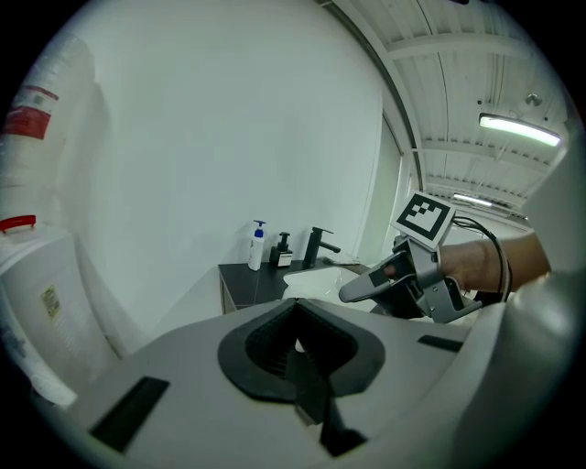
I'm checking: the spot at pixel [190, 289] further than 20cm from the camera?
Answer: yes
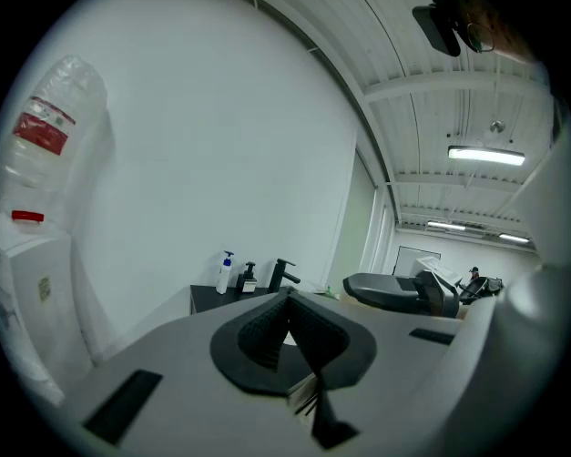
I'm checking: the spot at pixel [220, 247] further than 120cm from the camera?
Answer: no
